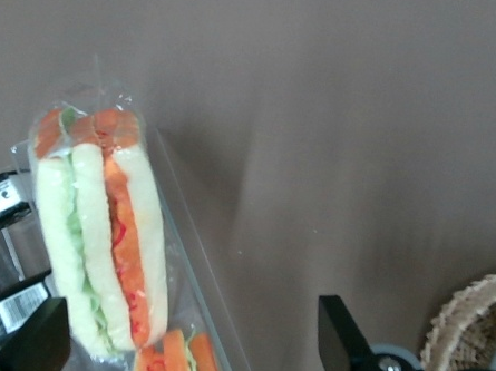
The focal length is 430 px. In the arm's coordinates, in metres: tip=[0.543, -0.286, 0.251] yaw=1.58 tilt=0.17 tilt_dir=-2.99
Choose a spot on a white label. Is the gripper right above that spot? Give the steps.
White label: at (15, 309)
Going straight down, the gripper lands at: (223, 219)
Gap right in the picture ≈ -0.127 m
Gap up in the picture ≈ -0.039 m
Picture right, in the arm's axes = (cos(yaw), sin(yaw)) = (cos(1.58), sin(1.58)) = (-0.009, 1.000)
Picture up, in the arm's axes = (-sin(yaw), cos(yaw)) = (-1.000, -0.009)
Move = gap right · picture right + gap up · picture up = -0.127 · (-0.009, 1.000) + (-0.039) · (-1.000, -0.009) = (0.040, -0.127) m
Goal = tip + move = (0.543, -0.286) + (0.040, -0.127) = (0.583, -0.413) m
Length of the move = √(0.040² + (-0.127)²) = 0.133 m
Lined up (within 0.02 m)? 0.133 ≥ 0.02, so no
